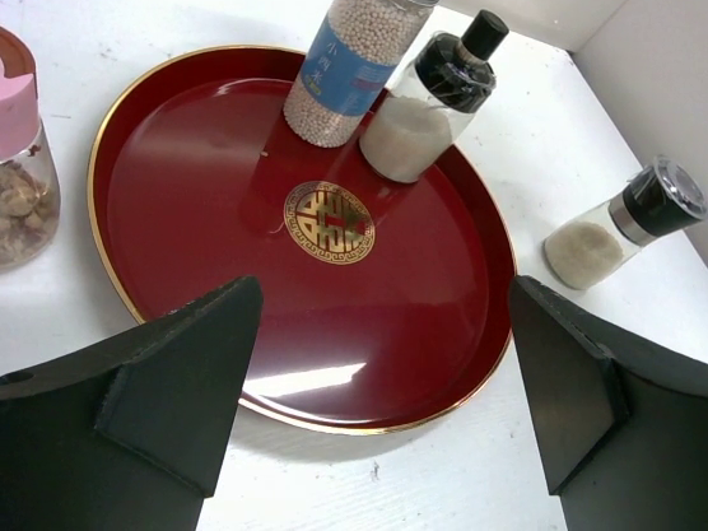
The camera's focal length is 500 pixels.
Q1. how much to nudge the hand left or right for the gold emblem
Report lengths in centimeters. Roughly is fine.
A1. About 5 cm left, I think.

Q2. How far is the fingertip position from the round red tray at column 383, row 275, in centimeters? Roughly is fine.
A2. 20 cm away.

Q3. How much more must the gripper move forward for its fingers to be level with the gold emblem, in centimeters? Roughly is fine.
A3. 15 cm in the pointing direction.

